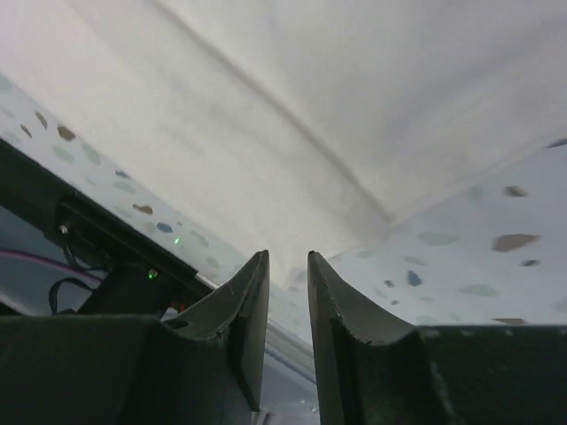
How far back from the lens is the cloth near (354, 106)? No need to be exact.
6 inches
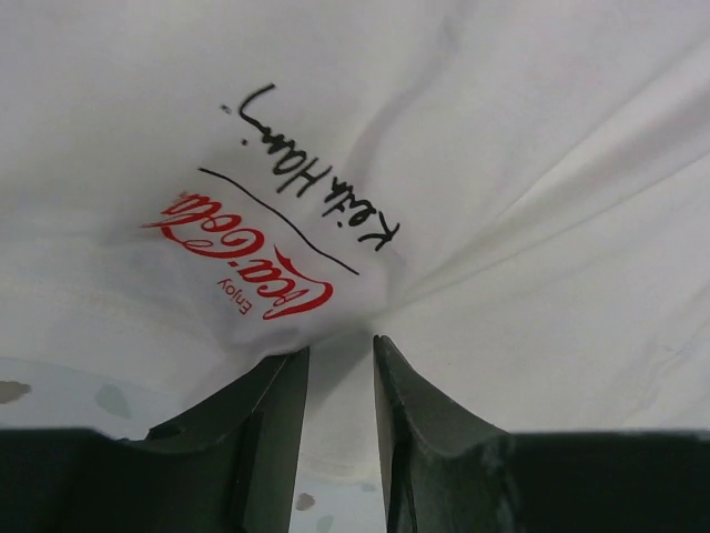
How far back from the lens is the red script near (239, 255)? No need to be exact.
5 inches
